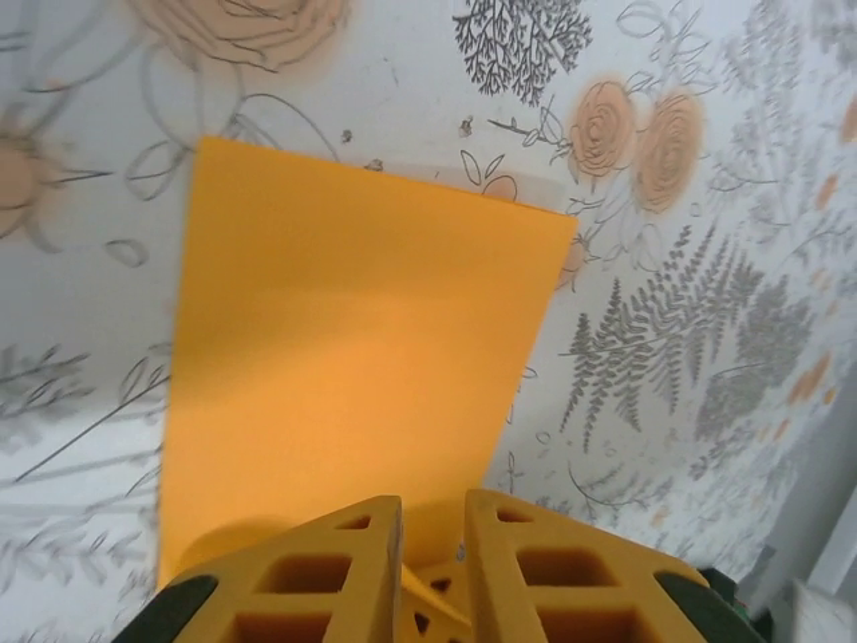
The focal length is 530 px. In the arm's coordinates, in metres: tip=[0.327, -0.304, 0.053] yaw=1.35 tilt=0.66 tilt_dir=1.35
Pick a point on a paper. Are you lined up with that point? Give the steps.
Paper: at (348, 348)
Spot straight below the gripper: (319, 408)
Error right in the image ≈ 0.008 m
Error up in the image ≈ 0.013 m
Image right, in the arm's axes = (cos(yaw), sin(yaw)) = (cos(1.35), sin(1.35)) = (0.219, 0.976)
Image up, in the arm's axes = (-sin(yaw), cos(yaw)) = (-0.976, 0.219)
Move = error right × image right + error up × image up = 0.008 × (0.219, 0.976) + 0.013 × (-0.976, 0.219) = (-0.011, 0.011) m
New position = tip + move = (0.327, -0.304) + (-0.011, 0.011) = (0.316, -0.293) m
Length of the move = √((-0.011)² + 0.011²) = 0.016 m
Lined up (within 0.02 m)? 0.016 < 0.02, so yes
